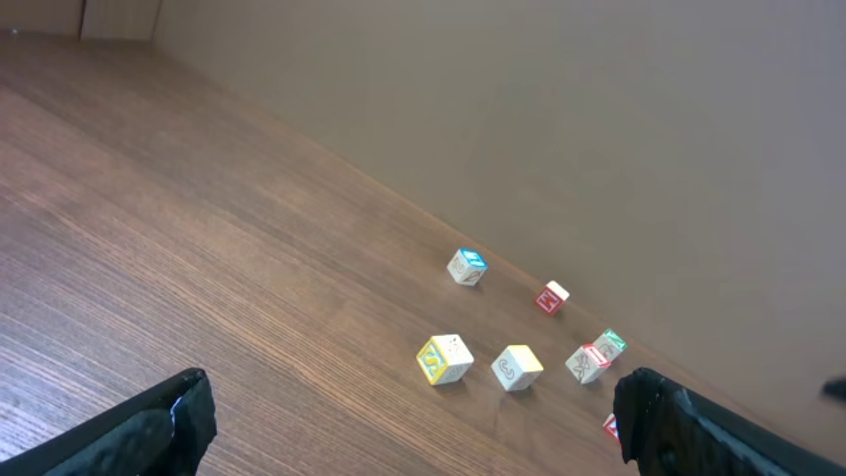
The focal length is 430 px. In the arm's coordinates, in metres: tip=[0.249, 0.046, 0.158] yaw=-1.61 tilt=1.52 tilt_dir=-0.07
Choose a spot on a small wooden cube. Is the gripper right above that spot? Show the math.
Small wooden cube: pixel (444, 357)
Going straight down, the gripper lands: below the picture
Offset right in the picture ≈ 0.097 m
Offset up in the picture ≈ 0.183 m
Picture right, in the arm's axes = (cos(yaw), sin(yaw)) = (cos(-1.61), sin(-1.61)) = (-0.039, -0.999)
Picture up, in the arm's axes = (-sin(yaw), cos(yaw)) = (0.999, -0.039)
Move = offset right × picture right + offset up × picture up = 0.097 × (-0.039, -0.999) + 0.183 × (0.999, -0.039) = (0.179, -0.104) m
Goal = tip + move = (0.249, 0.046) + (0.179, -0.104) = (0.428, -0.058) m
Length of the move = √(0.179² + (-0.104)²) = 0.207 m
Lined up (within 0.02 m)? 0.207 ≥ 0.02, so no
